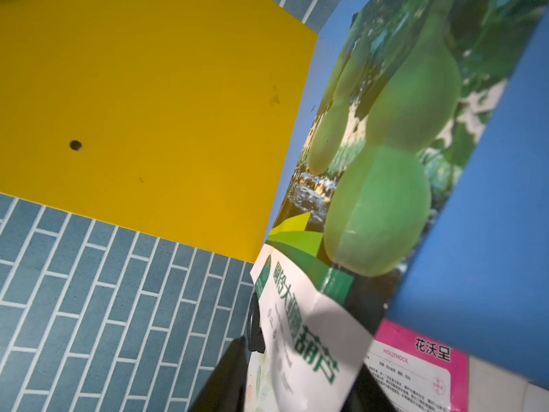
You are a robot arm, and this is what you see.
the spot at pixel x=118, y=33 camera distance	6.1 inches.
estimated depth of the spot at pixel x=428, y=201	2.2 inches.
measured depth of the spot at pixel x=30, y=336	16.7 inches.
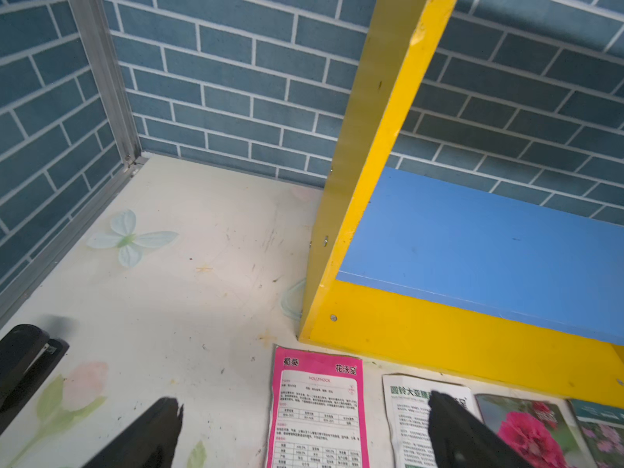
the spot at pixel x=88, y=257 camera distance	13.8 inches.
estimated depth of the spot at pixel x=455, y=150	21.2 inches.
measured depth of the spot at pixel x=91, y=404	9.6 inches.
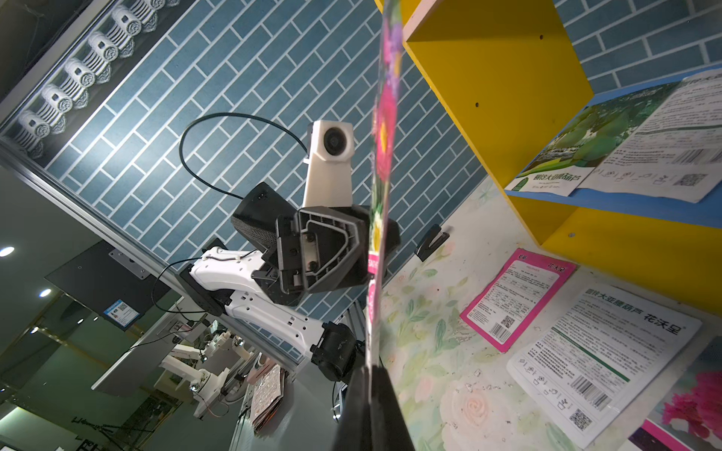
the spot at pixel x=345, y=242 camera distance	7.6 inches.
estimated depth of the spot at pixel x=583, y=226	16.7 inches.
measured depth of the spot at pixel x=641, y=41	17.7 inches.
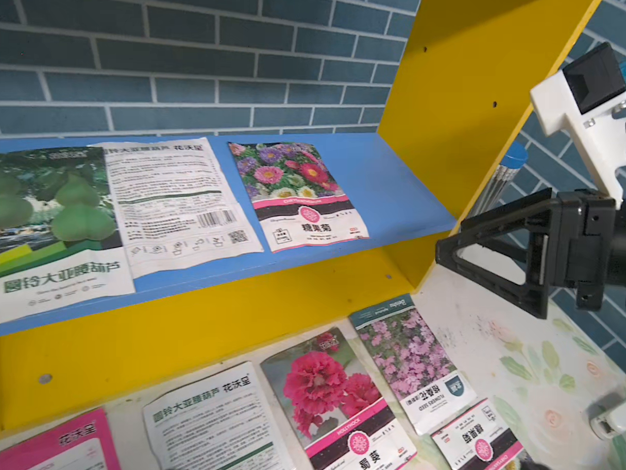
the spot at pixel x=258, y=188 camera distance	15.4 inches.
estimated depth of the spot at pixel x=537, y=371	18.7 inches.
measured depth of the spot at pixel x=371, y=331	18.2 inches.
